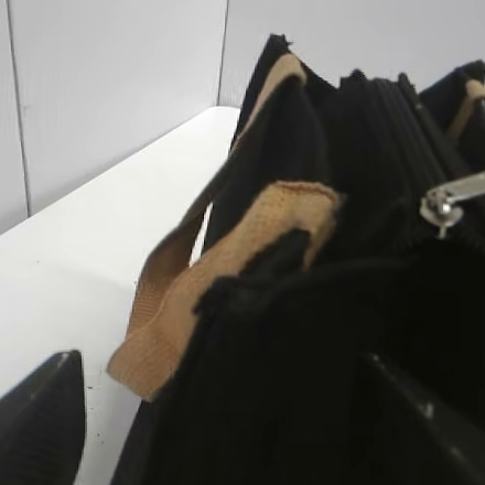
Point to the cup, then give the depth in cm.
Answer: Not in view
Point to the zipper, then give the depth in cm.
Answer: <400, 121>, 15 centimetres
